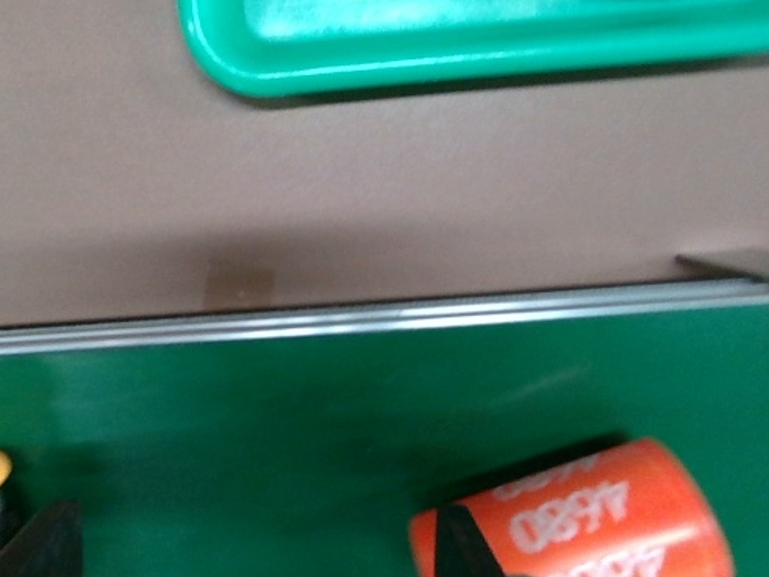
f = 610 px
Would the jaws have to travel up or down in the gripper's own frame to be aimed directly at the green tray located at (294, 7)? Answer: To aim directly at the green tray located at (294, 7), the end effector must shift, in its own frame, up.
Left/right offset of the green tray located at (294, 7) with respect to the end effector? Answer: Roughly 0.3 inches to the right for the green tray located at (294, 7).
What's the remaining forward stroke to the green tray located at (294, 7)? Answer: 3.6 inches forward.
